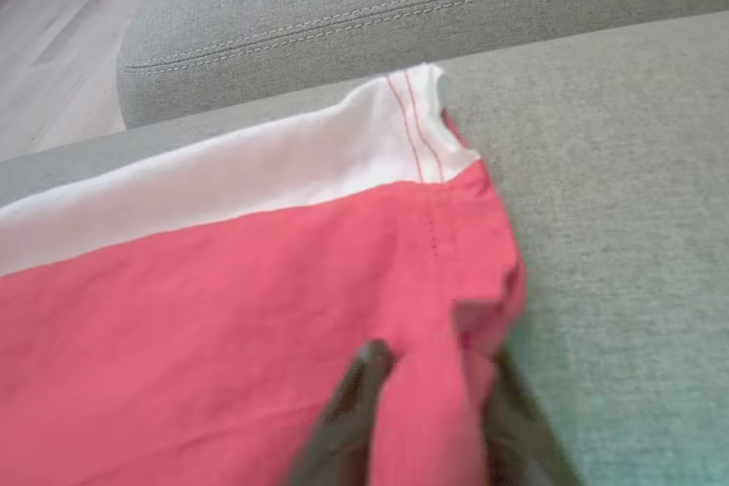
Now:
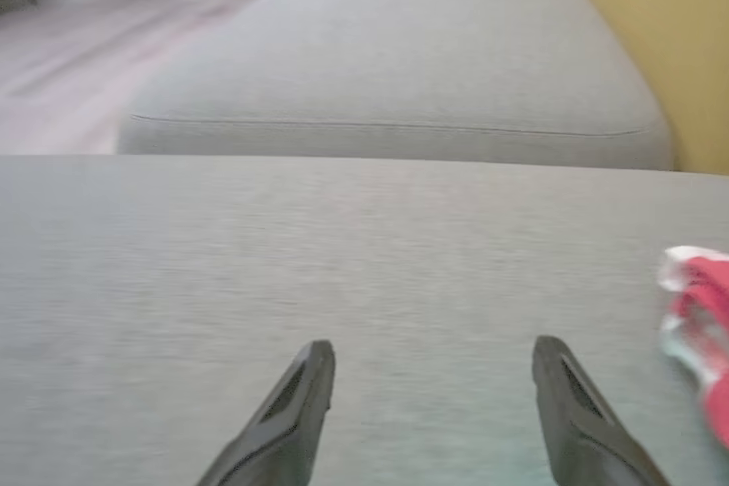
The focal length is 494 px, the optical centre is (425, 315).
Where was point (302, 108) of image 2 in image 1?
[329, 1]
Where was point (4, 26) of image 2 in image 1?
out of view
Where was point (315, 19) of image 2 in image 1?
out of view
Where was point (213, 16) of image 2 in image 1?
out of view
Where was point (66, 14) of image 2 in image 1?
out of view
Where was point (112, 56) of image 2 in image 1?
out of view
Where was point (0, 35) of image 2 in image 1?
out of view
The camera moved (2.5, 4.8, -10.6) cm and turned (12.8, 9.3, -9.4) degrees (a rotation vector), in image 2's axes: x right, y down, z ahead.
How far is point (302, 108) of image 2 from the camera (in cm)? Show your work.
Same point in image 1: (329, 1)
Lens distortion: small
Without the rotation = (329, 1) rotated by (-12.8, -9.3, 9.4) degrees = (299, 114)
Shift in y = 114 - 108 = 6 px, too small to triangulate
Depth by eye ≈ 45.3 cm
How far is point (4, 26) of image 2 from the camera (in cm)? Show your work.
Same point in image 1: out of view, so can't triangulate
Depth by eye ≈ 199.6 cm
